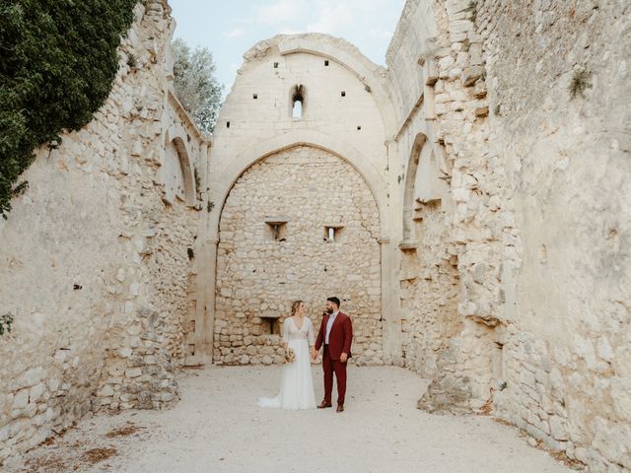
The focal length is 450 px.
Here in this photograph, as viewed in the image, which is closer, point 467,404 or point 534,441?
point 534,441

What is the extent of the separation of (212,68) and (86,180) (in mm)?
10274

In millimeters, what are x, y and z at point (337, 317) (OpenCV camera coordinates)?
(323, 1184, 6559)

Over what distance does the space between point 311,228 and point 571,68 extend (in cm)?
776

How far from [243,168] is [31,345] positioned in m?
7.69

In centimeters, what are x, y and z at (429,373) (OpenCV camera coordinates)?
(221, 267, 874)

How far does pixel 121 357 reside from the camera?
6.18 meters

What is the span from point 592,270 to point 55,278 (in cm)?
525

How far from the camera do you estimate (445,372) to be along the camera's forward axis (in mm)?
6258

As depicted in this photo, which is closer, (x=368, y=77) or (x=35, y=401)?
(x=35, y=401)

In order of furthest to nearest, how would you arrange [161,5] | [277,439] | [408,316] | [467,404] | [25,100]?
[408,316] > [161,5] > [467,404] > [277,439] > [25,100]

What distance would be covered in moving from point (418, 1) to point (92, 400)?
873 cm

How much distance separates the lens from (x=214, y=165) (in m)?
11.5

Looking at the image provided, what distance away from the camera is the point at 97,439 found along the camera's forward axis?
491 centimetres

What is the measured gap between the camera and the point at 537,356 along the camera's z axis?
15.5 feet

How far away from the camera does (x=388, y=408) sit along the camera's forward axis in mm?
6434

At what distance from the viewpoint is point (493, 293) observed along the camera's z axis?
584cm

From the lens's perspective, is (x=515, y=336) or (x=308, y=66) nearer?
(x=515, y=336)

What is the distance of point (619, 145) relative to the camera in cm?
348

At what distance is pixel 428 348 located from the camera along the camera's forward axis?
8.94m

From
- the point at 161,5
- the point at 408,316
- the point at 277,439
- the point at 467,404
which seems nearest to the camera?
the point at 277,439

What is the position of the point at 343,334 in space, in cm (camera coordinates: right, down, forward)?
(41, 142, 652)

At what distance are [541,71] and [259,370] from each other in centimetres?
800
